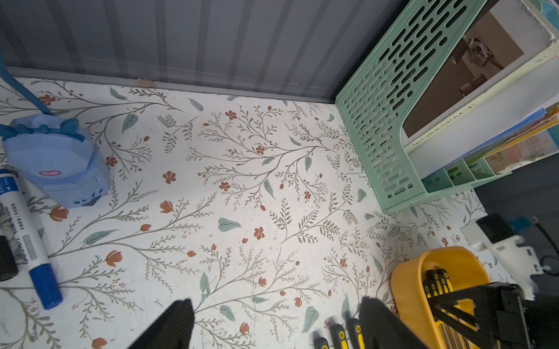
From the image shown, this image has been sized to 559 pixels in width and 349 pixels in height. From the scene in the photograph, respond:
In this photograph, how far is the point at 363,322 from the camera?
9.2cm

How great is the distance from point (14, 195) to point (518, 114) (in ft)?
1.83

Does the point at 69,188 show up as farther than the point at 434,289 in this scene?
No

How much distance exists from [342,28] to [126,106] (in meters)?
0.35

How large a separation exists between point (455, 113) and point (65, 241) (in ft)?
1.60

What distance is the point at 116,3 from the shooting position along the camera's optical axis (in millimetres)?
272

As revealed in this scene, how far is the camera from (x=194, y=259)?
0.26 metres

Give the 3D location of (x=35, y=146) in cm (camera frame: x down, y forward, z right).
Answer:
(-2.0, 16.9, -18.9)

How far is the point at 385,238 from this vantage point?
1.287 feet

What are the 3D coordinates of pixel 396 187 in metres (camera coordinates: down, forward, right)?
(0.021, 0.392, 0.200)

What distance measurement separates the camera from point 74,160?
189 mm

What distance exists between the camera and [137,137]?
11.75 inches

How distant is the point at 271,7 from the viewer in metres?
0.33

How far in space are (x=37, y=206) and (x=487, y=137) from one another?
544 mm

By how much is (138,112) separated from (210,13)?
0.16 m

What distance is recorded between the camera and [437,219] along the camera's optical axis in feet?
1.54

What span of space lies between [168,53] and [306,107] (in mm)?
254

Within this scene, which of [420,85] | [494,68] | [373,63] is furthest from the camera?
[373,63]

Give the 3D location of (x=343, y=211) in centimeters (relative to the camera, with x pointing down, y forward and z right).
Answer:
(6.0, 38.2, 10.8)

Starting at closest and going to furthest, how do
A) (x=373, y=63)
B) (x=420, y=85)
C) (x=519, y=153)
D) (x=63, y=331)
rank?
(x=63, y=331) → (x=420, y=85) → (x=373, y=63) → (x=519, y=153)

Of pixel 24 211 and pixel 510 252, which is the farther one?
pixel 510 252

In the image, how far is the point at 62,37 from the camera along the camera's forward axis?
0.940 ft
